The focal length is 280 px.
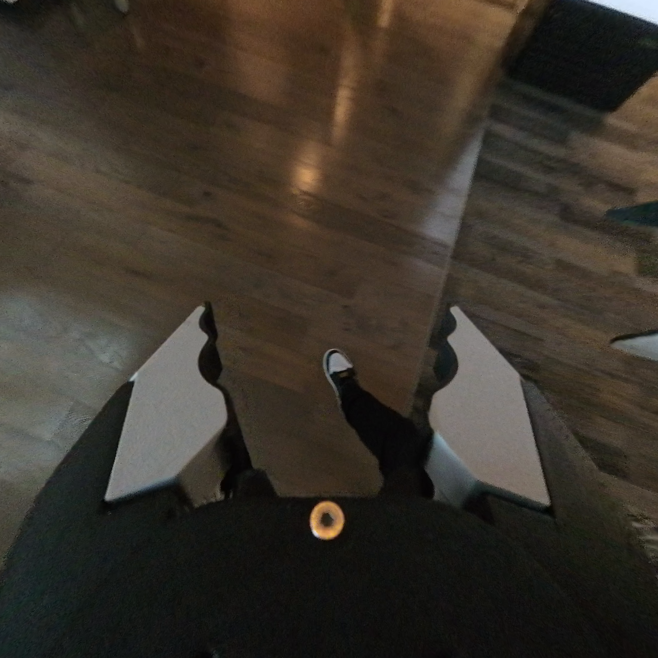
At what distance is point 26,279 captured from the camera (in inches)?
47.49

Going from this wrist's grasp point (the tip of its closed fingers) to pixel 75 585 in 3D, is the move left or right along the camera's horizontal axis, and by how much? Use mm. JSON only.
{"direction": "left", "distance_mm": 41}

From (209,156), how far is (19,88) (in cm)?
109.9

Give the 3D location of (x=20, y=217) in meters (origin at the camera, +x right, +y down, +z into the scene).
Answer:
(-1.435, -0.517, 1.284)

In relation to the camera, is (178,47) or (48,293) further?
(178,47)

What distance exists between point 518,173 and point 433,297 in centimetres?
104.3

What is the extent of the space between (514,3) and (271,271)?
290.6 cm

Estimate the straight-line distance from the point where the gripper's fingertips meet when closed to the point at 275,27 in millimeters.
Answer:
2591

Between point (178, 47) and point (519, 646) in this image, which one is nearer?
point (519, 646)

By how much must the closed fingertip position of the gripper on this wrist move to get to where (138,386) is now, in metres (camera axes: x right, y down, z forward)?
(-0.057, 0.033, -0.069)

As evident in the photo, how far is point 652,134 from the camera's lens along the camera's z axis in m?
1.870

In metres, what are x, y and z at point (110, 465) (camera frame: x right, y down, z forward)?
(-0.049, 0.030, 0.062)

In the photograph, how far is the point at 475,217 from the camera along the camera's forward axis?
154.4 cm

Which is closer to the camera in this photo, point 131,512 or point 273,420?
point 131,512

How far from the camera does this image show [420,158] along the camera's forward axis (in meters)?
1.619

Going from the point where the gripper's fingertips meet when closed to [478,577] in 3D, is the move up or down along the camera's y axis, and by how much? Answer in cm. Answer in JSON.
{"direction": "down", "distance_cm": 5.4}

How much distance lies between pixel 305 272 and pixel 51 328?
3.617ft

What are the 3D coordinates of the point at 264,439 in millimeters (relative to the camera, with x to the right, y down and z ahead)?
(-264, 448, 1123)

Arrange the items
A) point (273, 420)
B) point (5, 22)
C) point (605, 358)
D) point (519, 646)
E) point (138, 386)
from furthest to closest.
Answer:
point (5, 22), point (605, 358), point (273, 420), point (138, 386), point (519, 646)

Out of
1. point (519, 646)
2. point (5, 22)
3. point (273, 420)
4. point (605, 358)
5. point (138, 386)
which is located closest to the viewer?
point (519, 646)

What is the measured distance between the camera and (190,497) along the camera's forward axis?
6.2 cm

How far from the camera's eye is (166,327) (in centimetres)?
120.7

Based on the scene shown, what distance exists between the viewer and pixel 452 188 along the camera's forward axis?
1582mm

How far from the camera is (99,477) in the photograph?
0.195ft

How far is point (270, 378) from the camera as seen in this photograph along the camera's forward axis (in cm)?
119.1

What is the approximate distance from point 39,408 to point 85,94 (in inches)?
66.00

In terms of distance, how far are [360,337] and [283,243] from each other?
608 millimetres
